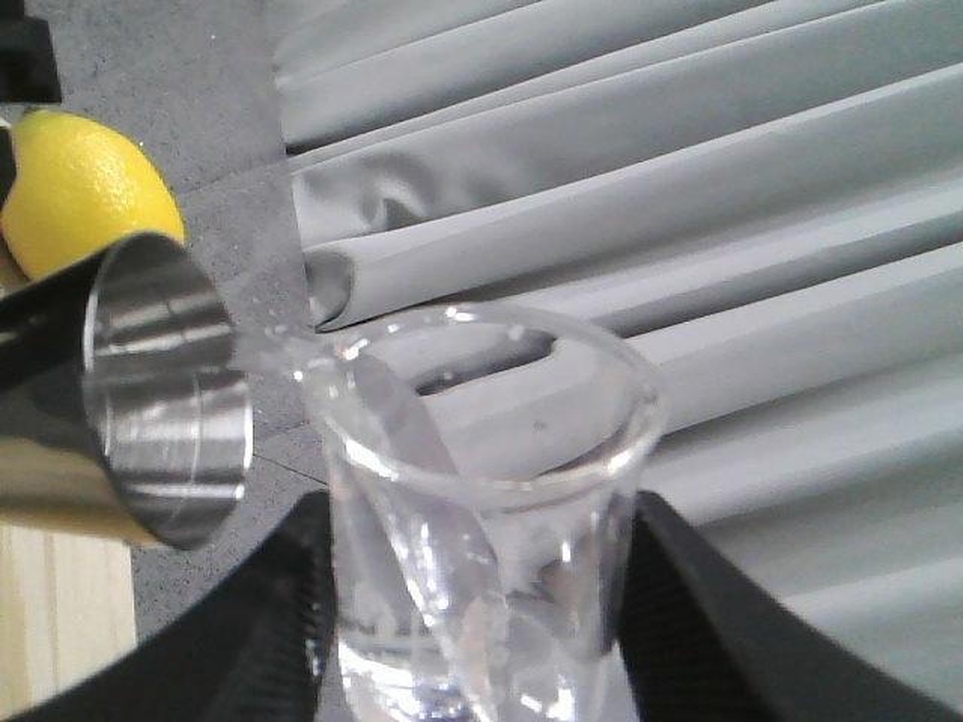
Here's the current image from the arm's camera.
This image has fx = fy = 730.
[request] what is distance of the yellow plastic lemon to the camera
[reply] about 27.9 cm
